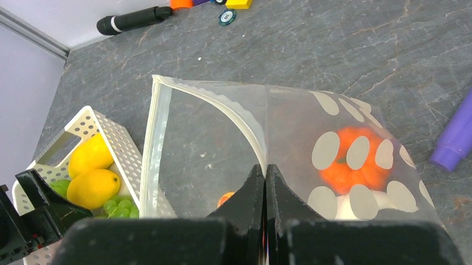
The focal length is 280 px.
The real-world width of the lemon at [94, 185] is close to 7.3 cm.
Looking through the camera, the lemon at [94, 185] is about 45.2 cm away.
